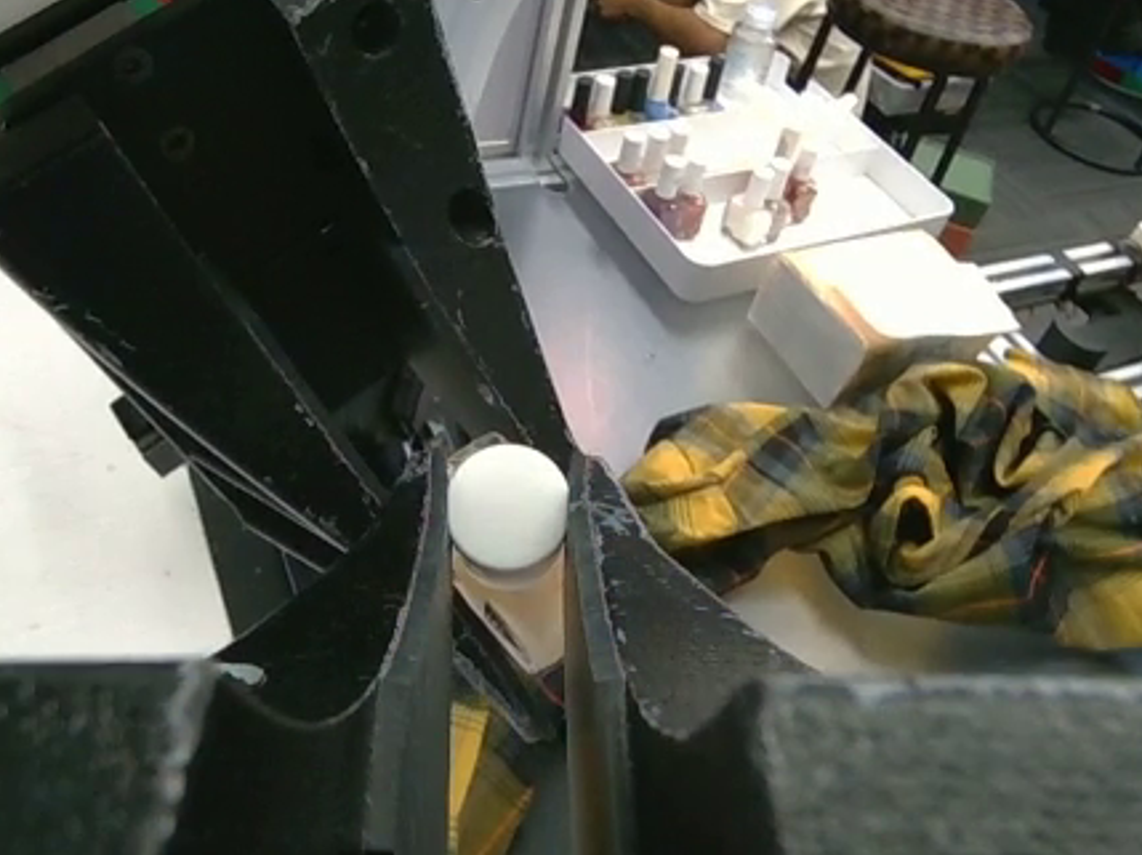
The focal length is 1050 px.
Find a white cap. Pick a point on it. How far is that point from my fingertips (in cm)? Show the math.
Where the fingertips would meet: pixel (510, 481), depth ~ 14.9 cm
White cap: pixel (509, 488), depth ~ 13.3 cm
Forward = object depth - fingertip depth = 13.3 - 14.9 = -1.6 cm
Right of the fingertips ~ 0.0 cm
Down from the fingertips ~ -0.1 cm
Total distance = sqrt(forward**2 + right**2 + down**2) = sqrt((-1.6)**2 + 0.0**2 + (-0.1)**2) = 1.6 cm
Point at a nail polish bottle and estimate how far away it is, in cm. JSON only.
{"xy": [658, 110], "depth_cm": 77.5}
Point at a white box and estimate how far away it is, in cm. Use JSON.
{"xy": [842, 302], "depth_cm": 63.6}
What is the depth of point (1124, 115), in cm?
259.0
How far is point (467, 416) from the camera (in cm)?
17.0
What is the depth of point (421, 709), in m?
0.08
